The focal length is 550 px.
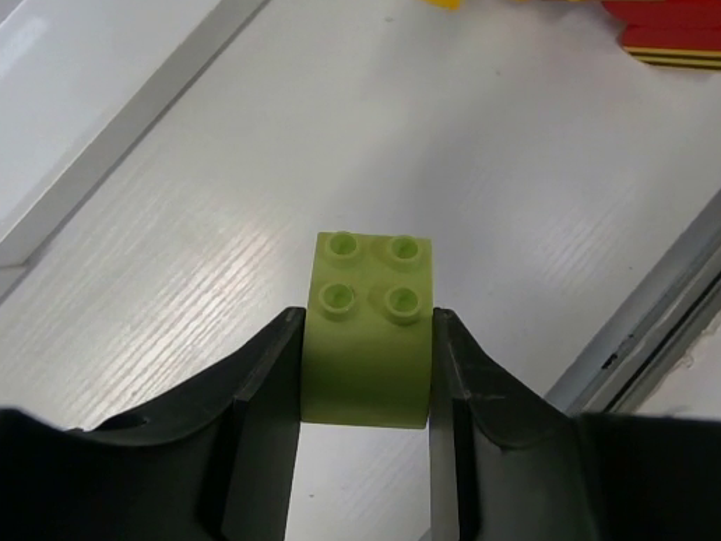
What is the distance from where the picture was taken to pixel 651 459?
0.03m

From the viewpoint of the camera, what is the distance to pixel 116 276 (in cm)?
27.2

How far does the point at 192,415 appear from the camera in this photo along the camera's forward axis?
7.8 cm

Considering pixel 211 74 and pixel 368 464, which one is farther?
pixel 368 464

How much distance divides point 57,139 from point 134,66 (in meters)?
0.05

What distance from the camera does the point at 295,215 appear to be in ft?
0.91

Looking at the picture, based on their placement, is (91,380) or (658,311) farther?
(658,311)

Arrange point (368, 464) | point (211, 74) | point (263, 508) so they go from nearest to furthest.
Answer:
point (263, 508) < point (211, 74) < point (368, 464)

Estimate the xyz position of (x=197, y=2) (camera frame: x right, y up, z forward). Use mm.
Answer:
(-78, 129, 264)

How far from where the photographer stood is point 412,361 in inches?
5.15

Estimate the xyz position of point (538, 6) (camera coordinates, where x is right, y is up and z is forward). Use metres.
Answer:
(0.094, 0.139, 0.280)

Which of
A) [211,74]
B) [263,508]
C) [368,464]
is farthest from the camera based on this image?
[368,464]

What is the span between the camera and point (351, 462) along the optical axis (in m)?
0.29

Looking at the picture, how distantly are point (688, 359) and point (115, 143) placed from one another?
31.4 centimetres

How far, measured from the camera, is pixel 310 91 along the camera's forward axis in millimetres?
274

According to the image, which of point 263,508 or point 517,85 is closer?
point 263,508

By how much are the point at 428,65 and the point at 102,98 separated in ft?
0.52

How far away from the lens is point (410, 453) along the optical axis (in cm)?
29.1

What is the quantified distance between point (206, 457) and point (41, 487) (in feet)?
0.09

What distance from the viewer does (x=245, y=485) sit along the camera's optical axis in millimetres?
86

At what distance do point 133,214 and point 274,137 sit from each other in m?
0.08

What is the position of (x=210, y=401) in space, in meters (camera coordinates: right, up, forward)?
(-0.023, -0.020, 0.085)
